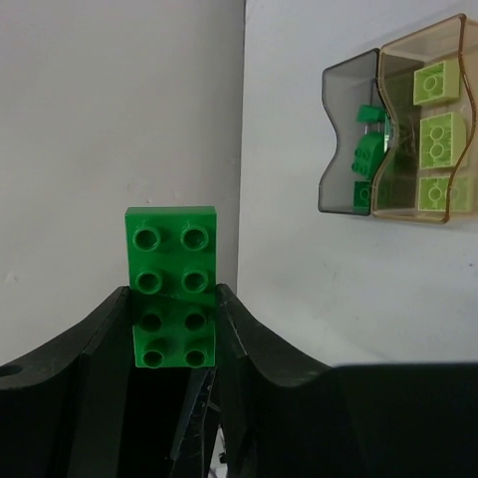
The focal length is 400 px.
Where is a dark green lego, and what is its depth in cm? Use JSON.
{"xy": [170, 239], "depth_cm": 13.4}
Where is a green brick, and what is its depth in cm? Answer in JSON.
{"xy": [436, 82], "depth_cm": 35.3}
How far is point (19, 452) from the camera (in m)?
0.056
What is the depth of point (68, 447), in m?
0.068
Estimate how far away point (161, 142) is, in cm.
79.6
